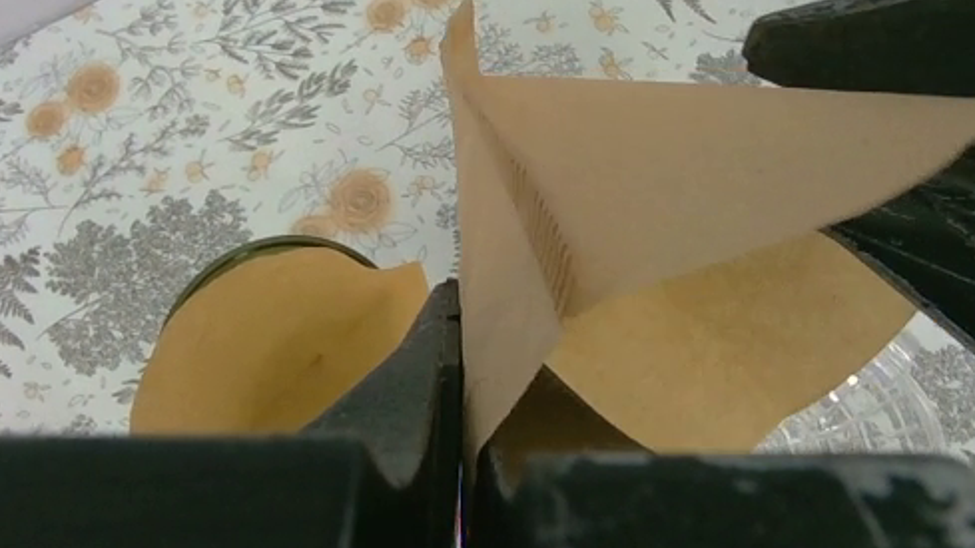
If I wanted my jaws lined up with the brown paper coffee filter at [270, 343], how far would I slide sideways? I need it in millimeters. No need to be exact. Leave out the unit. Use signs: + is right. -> -78
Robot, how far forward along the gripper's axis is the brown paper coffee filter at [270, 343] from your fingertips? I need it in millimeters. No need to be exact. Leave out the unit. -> 76
